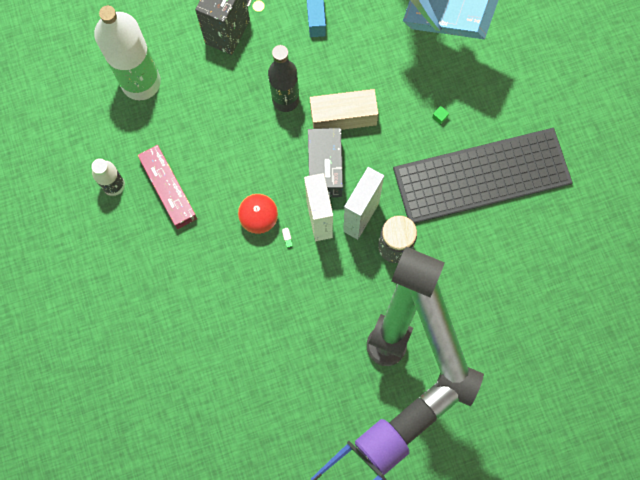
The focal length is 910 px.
Q1. How far is the bottle located at (283, 81) from me, looking through this camera? Use feet. Digits only.
A1. 6.0

Q2. Check: the block located at (344, 110) nearer than 3 feet to camera? Yes or no?
A2. No

Q3. depth of the box located at (222, 22)
Use feet. Digits only.
A3. 6.2

Q4. Estimate the real-world distance between the bottle located at (283, 81) and the block located at (344, 110). Use feet. Digits only.
A4. 0.5

Q5. distance from camera to the point at (457, 165)? Use feet. Digits only.
A5. 6.3

Q6. If I drew a straight line from the point at (32, 477) to the box located at (222, 22), how long would it be? Use feet. Digits only.
A6. 3.3

Q7. Roughly how far is the point at (455, 307) from the point at (35, 332) in the actual scene? Use feet. Digits only.
A7. 2.8

Q8. What's the distance from my viewpoint to the point at (185, 206)? Use feet. Digits only.
A8. 6.2

